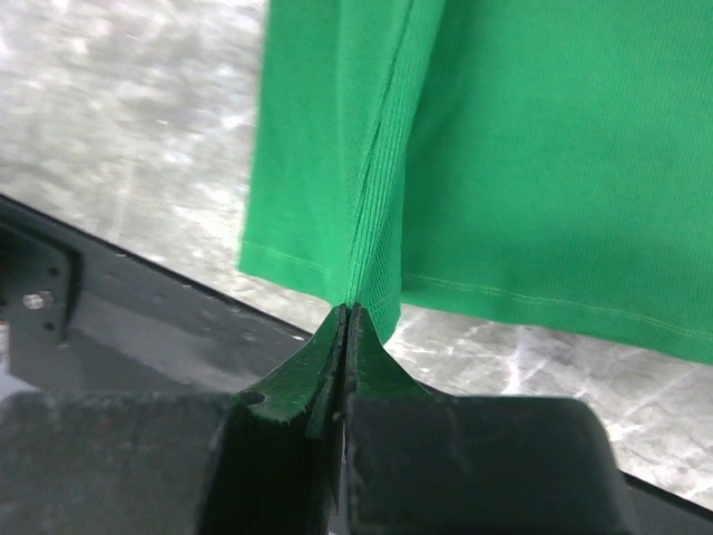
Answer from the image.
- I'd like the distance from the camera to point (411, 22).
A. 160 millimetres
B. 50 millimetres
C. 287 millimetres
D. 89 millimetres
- A. 160 millimetres
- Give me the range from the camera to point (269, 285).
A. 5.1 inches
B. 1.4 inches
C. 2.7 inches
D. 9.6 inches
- D. 9.6 inches
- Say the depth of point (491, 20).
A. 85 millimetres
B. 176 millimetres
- B. 176 millimetres
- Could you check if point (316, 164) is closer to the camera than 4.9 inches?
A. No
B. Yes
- A. No
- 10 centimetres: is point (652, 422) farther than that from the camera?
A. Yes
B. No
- A. Yes
